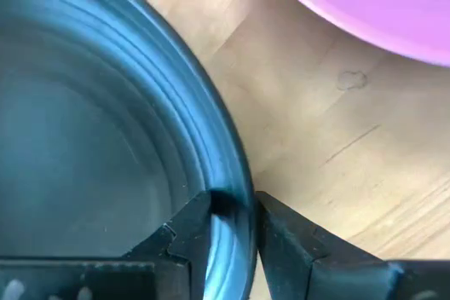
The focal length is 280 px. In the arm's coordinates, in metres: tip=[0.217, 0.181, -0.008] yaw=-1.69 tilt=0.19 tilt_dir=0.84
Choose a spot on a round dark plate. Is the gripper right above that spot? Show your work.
Round dark plate: pixel (86, 135)
Going straight down, the gripper lands at: (236, 203)
Error right in the picture ~ -0.059 m
Error up in the picture ~ 0.026 m
Picture right, in the arm's axes = (cos(yaw), sin(yaw)) = (cos(-1.69), sin(-1.69)) = (-0.119, -0.993)
Picture up, in the arm's axes = (-sin(yaw), cos(yaw)) = (0.993, -0.119)
Move = error right * picture right + error up * picture up = -0.059 * (-0.119, -0.993) + 0.026 * (0.993, -0.119) = (0.033, 0.055) m
Goal = tip + move = (0.217, 0.181) + (0.033, 0.055) = (0.250, 0.236) m
Length of the move = sqrt(0.033**2 + 0.055**2) = 0.064 m
Lined up (within 0.02 m)? 0.064 >= 0.02, so no
